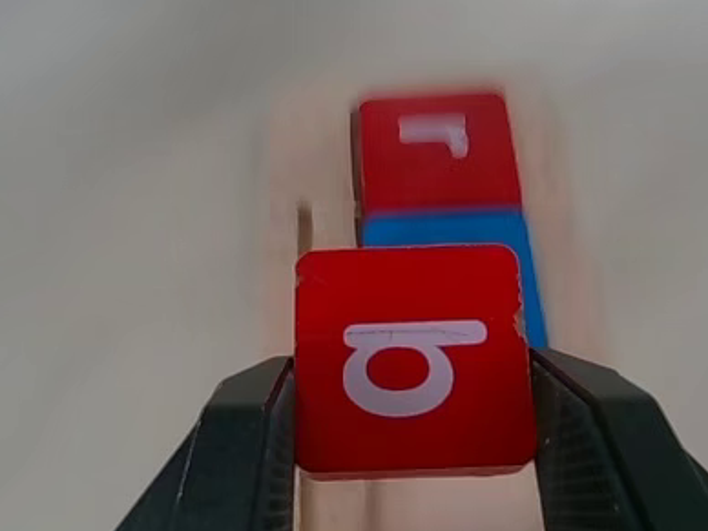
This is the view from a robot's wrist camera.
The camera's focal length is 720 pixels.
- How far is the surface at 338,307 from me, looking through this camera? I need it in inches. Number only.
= 4.0
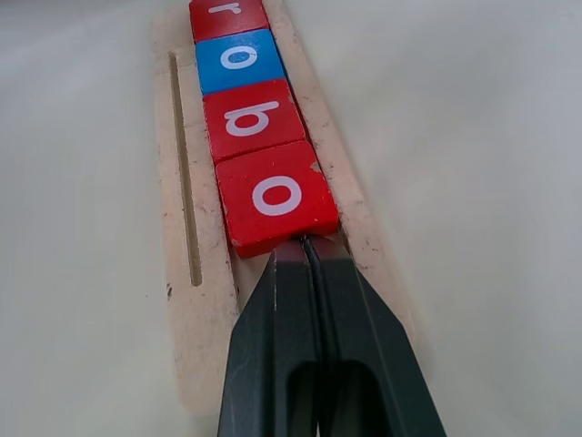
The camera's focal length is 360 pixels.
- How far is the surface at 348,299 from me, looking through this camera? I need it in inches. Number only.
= 2.6
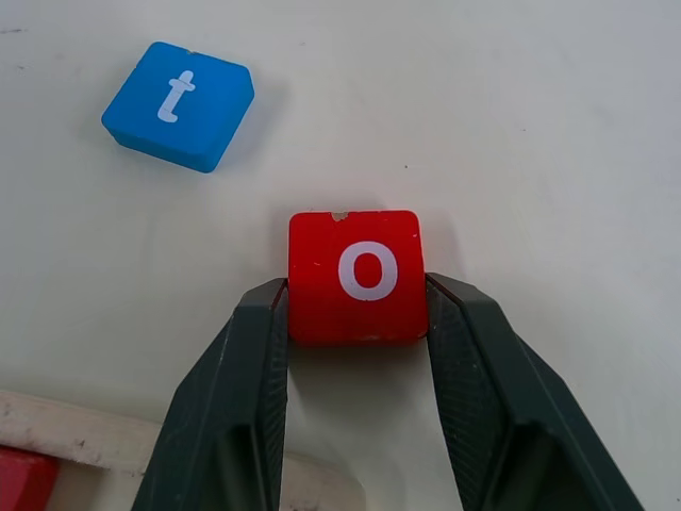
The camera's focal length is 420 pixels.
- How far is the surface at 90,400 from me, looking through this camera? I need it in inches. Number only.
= 4.0
